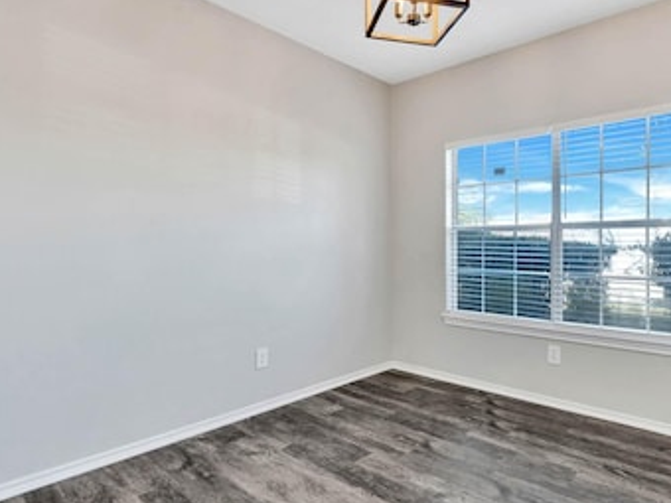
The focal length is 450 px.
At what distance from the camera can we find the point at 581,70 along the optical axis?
2.90m

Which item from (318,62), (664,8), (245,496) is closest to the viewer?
(245,496)

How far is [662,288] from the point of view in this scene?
2.61 meters

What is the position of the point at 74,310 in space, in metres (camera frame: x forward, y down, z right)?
(2.38, 0.30, -1.30)

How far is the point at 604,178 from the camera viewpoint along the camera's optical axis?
284 cm

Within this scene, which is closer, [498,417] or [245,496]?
[245,496]

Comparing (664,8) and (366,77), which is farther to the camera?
(366,77)

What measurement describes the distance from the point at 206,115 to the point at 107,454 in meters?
2.01

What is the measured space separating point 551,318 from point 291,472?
205cm

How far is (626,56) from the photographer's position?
8.85 feet

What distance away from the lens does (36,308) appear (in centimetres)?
227

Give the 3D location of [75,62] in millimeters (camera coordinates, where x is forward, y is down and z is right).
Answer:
(2363, -948, -1279)

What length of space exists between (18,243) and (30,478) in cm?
111

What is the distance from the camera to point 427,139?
3.88 m

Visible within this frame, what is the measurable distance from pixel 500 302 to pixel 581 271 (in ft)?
2.21

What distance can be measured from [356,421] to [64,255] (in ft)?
6.36

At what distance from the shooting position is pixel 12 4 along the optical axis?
7.20ft

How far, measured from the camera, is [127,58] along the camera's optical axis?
8.33ft

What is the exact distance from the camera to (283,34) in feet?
10.6

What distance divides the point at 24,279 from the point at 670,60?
12.2ft

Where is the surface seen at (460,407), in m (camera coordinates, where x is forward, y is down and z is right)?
(3.11, 1.11, 0.91)

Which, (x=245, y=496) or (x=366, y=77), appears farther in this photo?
(x=366, y=77)

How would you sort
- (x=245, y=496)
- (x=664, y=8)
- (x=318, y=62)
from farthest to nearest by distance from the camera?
1. (x=318, y=62)
2. (x=664, y=8)
3. (x=245, y=496)
